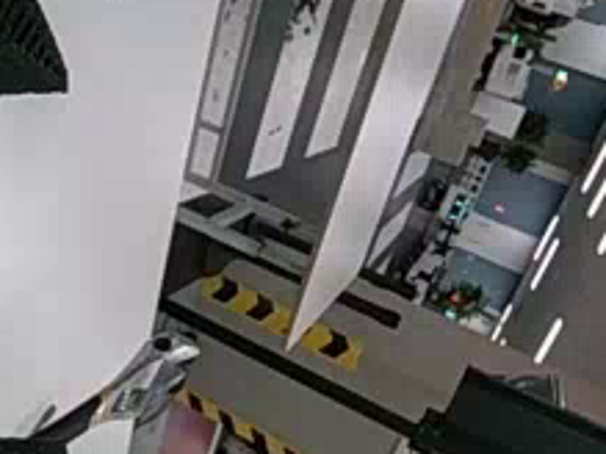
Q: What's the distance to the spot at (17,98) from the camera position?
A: Estimated at 0.37 m.
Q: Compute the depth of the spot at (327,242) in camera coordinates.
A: Close to 1.31 m.
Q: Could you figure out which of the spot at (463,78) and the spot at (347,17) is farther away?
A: That's the spot at (463,78).
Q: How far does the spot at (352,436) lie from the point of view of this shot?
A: The spot at (352,436) sits about 2.68 m away.
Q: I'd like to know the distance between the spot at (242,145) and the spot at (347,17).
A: Around 0.96 m.
